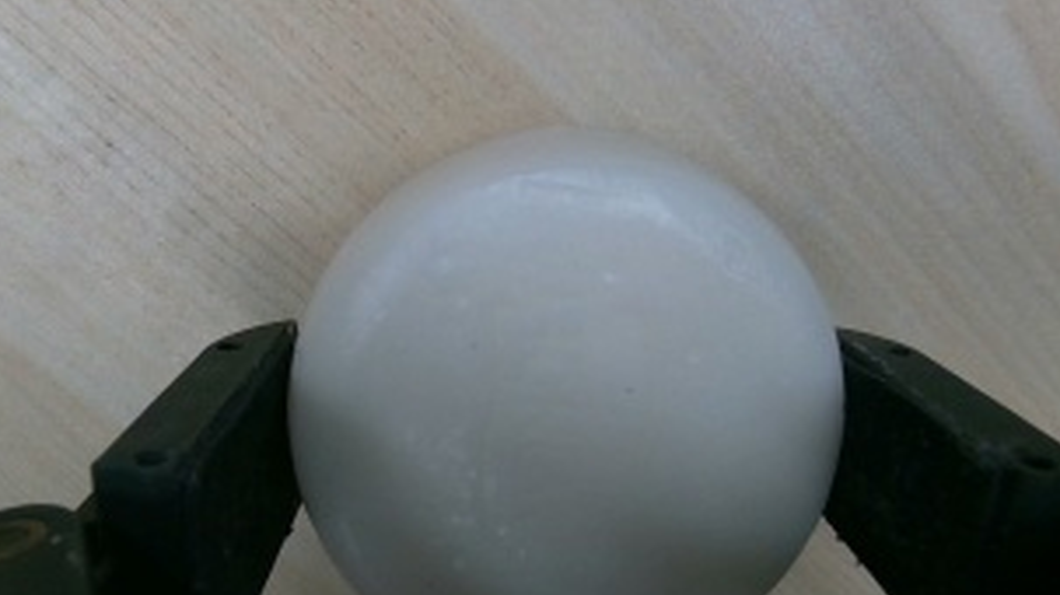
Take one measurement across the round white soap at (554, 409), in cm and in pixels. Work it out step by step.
Real size ≈ 5.7 cm
Opposite edges: (320, 527), (808, 283)
Size in pixels = sqrt((808 - 320)^2 + (527 - 283)^2) = 546 px
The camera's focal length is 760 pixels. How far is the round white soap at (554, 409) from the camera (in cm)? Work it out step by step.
Depth = focal length * real size / size in pixels = 760 * 5.7 / 546 = 7.9 cm
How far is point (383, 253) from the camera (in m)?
0.07
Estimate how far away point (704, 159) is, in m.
0.11
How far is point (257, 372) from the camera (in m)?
0.08
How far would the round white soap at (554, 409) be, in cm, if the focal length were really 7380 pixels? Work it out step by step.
Depth = focal length * real size / size in pixels = 7380 * 5.7 / 546 = 77.0 cm
